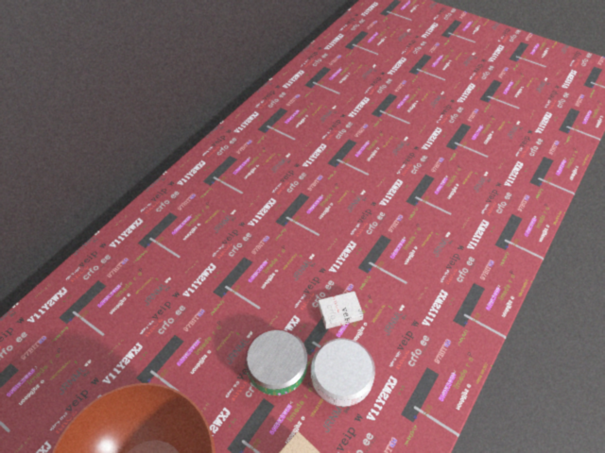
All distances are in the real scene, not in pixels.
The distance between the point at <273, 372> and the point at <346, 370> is 97 mm.
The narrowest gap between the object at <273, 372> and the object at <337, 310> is 47 mm.
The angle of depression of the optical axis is 54°.
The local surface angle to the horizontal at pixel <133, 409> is 58°.
